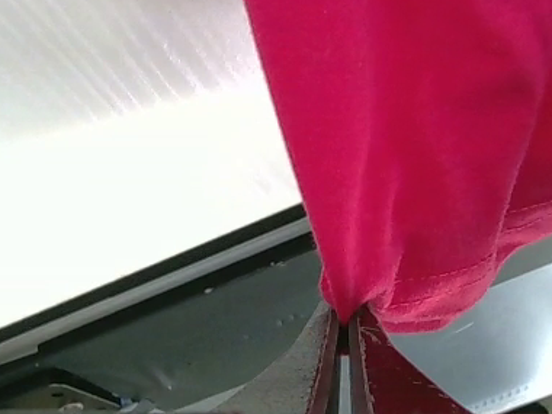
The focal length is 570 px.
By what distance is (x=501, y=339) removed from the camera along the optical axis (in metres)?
0.470

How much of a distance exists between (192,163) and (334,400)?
0.161 metres

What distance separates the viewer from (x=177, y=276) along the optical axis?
292 mm

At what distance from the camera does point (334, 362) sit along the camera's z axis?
0.097m

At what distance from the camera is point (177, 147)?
221mm

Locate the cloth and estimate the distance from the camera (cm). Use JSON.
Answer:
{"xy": [493, 74], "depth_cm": 15.2}

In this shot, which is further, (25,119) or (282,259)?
(282,259)

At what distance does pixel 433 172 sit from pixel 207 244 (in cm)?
14.3

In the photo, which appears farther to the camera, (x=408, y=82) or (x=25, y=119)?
(x=25, y=119)

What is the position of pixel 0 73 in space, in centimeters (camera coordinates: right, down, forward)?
(-8.1, -3.9, 18.1)

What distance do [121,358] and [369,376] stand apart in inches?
10.74

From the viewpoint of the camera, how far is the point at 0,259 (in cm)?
24.8

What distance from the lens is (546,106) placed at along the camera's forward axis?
0.537ft

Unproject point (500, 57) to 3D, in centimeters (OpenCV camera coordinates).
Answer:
(6.0, -4.0, 15.0)

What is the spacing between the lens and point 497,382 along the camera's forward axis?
57.7 cm

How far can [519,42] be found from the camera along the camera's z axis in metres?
0.148

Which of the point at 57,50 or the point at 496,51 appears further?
the point at 57,50

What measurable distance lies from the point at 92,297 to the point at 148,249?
46mm
